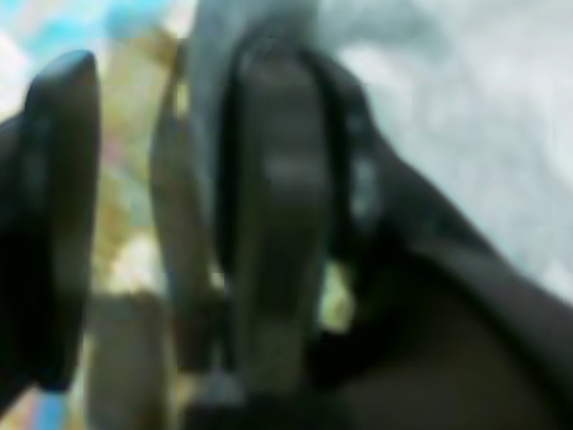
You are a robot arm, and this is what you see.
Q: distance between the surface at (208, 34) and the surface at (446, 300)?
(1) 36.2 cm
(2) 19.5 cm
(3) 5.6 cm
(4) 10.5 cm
4
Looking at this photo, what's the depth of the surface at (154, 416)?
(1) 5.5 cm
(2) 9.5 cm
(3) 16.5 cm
3
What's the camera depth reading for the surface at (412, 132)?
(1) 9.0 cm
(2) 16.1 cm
2
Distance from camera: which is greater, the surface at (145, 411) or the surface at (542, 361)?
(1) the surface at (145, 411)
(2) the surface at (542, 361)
1
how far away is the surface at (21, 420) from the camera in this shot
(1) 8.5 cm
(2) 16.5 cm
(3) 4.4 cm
2
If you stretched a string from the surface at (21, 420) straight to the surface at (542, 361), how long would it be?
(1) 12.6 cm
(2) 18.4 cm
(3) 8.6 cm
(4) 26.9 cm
1
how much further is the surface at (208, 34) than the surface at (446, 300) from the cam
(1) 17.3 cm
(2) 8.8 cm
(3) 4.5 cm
2
